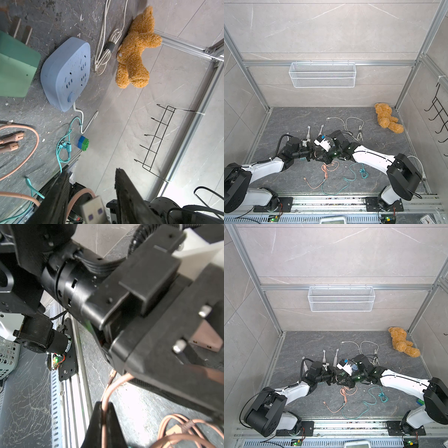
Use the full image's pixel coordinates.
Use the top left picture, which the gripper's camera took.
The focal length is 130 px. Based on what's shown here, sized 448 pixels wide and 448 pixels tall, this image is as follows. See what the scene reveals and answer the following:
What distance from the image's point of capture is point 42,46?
0.461ft

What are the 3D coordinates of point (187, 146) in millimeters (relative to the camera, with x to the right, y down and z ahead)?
(368, 156, 694)

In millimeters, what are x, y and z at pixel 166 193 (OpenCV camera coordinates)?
(273, 396, 718)

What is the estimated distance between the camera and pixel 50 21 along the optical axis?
13.6 centimetres

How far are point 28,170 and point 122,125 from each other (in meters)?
0.56

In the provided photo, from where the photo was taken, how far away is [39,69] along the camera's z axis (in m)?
0.15

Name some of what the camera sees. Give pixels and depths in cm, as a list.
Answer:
- blue power strip (67, 71): 16.3 cm
- green adapter (3, 64): 8.1 cm

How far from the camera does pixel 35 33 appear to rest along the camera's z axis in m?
0.12

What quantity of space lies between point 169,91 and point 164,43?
248 mm

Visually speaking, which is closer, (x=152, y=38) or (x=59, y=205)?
(x=59, y=205)

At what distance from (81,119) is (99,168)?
40.7 cm

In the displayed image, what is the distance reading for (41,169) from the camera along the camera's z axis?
0.29 meters

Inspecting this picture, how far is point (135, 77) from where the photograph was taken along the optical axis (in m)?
0.49

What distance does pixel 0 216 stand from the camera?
0.686 feet

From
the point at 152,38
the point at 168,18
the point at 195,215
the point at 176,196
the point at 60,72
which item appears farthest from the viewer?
the point at 176,196

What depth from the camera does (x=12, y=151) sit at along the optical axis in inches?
6.62

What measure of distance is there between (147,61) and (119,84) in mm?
261

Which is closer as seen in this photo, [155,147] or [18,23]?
[18,23]
